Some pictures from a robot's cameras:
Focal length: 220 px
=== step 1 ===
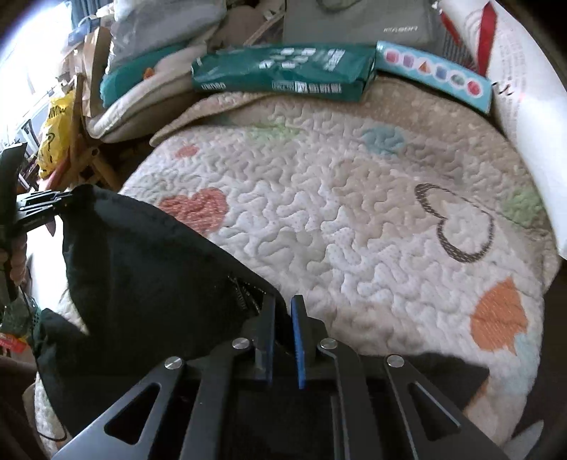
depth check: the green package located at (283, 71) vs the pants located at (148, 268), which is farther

The green package

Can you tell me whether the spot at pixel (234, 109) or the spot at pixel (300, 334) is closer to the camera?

The spot at pixel (300, 334)

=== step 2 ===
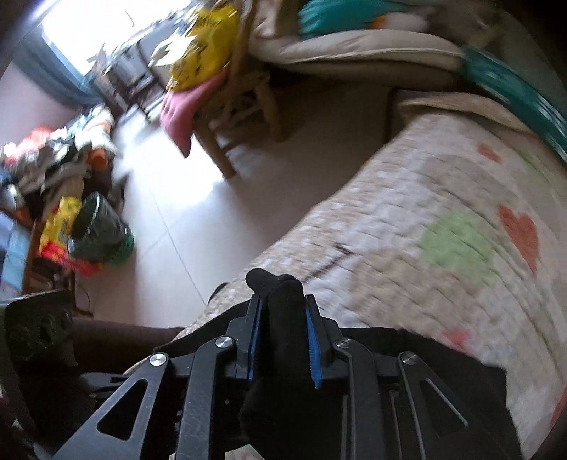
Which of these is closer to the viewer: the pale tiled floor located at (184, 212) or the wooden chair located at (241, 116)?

The wooden chair

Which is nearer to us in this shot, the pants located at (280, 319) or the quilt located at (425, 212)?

The pants

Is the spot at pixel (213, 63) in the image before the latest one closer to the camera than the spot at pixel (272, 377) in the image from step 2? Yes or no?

No

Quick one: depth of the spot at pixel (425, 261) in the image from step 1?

6.8 in

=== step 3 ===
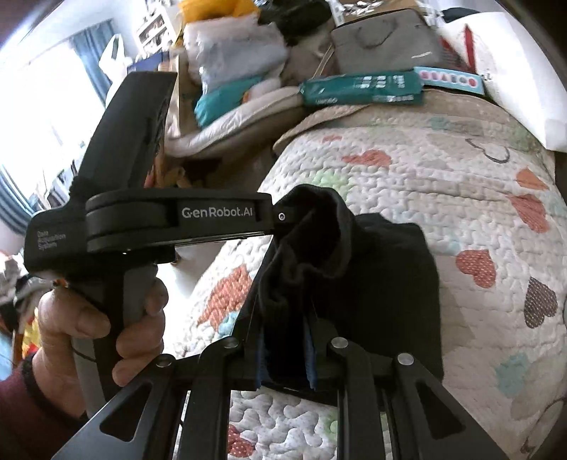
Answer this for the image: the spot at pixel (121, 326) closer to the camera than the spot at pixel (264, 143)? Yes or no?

Yes

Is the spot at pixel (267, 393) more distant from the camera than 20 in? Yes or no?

No

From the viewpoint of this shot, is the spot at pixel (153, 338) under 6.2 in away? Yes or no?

Yes

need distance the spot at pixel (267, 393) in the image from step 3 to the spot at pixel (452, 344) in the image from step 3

7.5 in

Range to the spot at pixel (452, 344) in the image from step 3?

5.8 in

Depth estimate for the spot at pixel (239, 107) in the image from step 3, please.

21.1 in

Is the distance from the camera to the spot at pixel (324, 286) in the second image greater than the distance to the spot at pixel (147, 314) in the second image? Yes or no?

No

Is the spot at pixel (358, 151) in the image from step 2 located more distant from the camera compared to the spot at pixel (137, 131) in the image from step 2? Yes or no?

No

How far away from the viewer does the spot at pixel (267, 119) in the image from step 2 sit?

27.5 in

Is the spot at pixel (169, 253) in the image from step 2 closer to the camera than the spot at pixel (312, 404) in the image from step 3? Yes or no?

No

